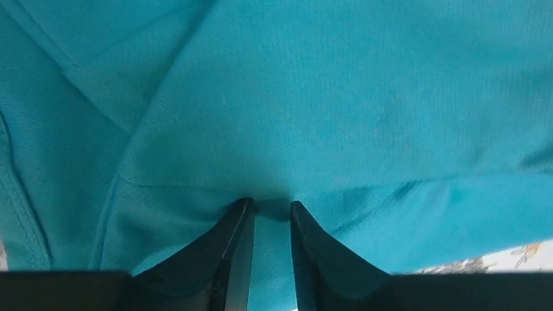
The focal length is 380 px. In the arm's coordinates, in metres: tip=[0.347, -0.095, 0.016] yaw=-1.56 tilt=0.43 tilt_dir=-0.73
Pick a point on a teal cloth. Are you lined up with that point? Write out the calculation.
Teal cloth: at (388, 76)
Going straight down, the gripper lands at: (268, 207)
Offset right in the picture ≈ 0.043 m
Offset up in the picture ≈ 0.051 m
Picture right, in the arm's axes = (cos(yaw), sin(yaw)) = (cos(-1.56), sin(-1.56)) = (0.011, -1.000)
Picture up, in the arm's axes = (-sin(yaw), cos(yaw)) = (1.000, 0.011)
Move = offset right * picture right + offset up * picture up = 0.043 * (0.011, -1.000) + 0.051 * (1.000, 0.011) = (0.051, -0.042) m
New position = tip + move = (0.347, -0.095) + (0.051, -0.042) = (0.398, -0.137) m
Length of the move = sqrt(0.051^2 + (-0.042)^2) = 0.066 m
Lined up (within 0.02 m)? 0.066 >= 0.02, so no
